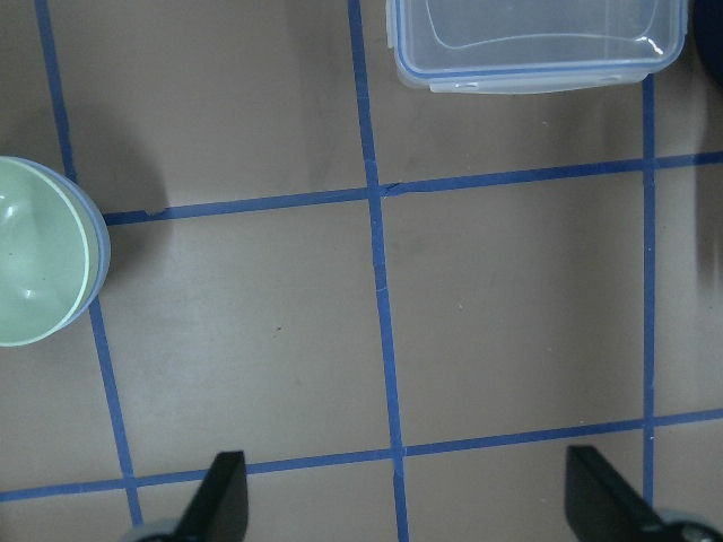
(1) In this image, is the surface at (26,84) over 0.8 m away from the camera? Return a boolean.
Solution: false
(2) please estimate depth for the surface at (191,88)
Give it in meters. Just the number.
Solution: 0.418
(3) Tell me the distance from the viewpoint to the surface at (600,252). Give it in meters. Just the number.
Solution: 0.457
